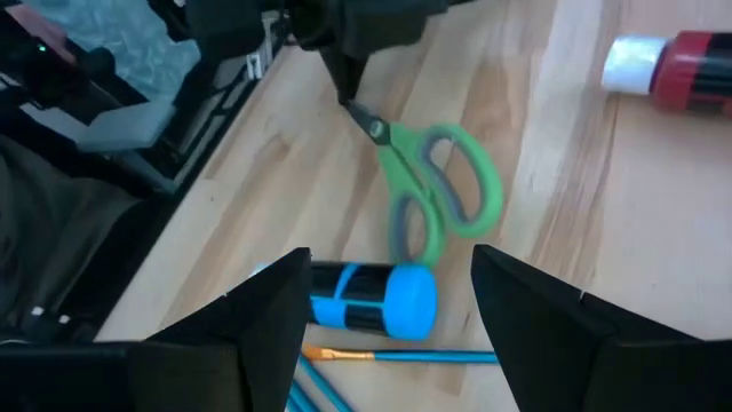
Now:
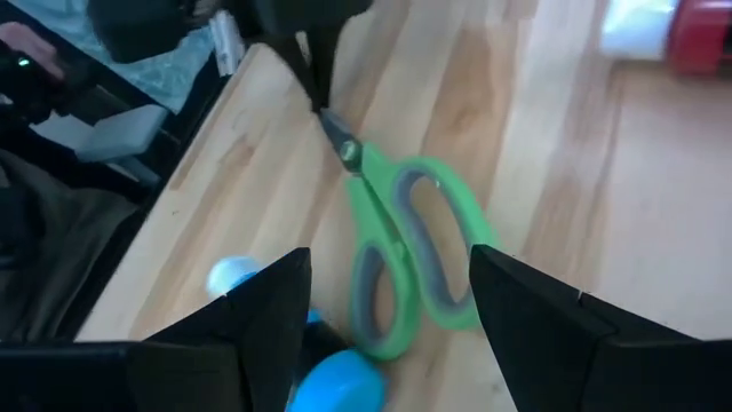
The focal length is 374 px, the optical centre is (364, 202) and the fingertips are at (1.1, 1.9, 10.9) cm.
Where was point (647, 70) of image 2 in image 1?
[636, 103]
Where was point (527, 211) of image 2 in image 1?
[541, 208]
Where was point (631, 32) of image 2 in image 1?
[625, 72]
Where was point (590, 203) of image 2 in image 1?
[590, 205]
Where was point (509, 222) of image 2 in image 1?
[526, 216]
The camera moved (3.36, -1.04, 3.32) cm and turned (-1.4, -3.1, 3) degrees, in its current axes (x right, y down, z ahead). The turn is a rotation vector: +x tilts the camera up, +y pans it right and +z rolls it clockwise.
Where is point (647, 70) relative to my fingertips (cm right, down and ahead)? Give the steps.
Same point in image 1: (636, 103)
Lens distortion: small
With the camera's turn undone = (636, 103) rotated by (1.4, 3.1, -3) degrees = (664, 73)
Disparity in x = 664 - 647 = 17 px
Pixels from centre = 664 - 364 = 300 px
Depth = (focal length * move right - pixels from centre * move ahead) / disparity = (374 * 3.36 - 300 * 3.32) / 17 = (1256.64 - 996) / 17 = 260.64 / 17 = 15.3 cm
Right of the camera: about 11.7 cm
Down from the camera: about -5.5 cm
From the fingertips = (right, down, depth) - fingertips = (11.7, -5.5, 15.3) - (1.1, 1.9, 10.9) = (10.6, -7.4, 4.4) cm
Would closing now pinch that exact spot? no
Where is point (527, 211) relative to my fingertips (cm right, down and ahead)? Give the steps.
Same point in image 1: (541, 208)
Lens distortion: small
With the camera's turn undone = (541, 208) rotated by (1.4, 3.1, -3) degrees = (566, 189)
Disparity in x = 566 - 527 = 39 px
Pixels from centre = 566 - 364 = 202 px
Depth = (focal length * move right - pixels from centre * move ahead) / disparity = (374 * 3.36 - 202 * 3.32) / 39 = (1256.64 - 670.64) / 39 = 586 / 39 = 15.0 cm
Right of the camera = (x - centre x) * depth / focal length = (527 - 364) * 15.0 / 374 = 6.5 cm
Down from the camera = (y - centre y) * depth / focal length = (211 - 202) * 15.0 / 374 = 0.4 cm
From the fingertips = (right, down, depth) - fingertips = (6.5, 0.4, 15.0) - (1.1, 1.9, 10.9) = (5.4, -1.5, 4.1) cm
Would closing now pinch that exact spot? no
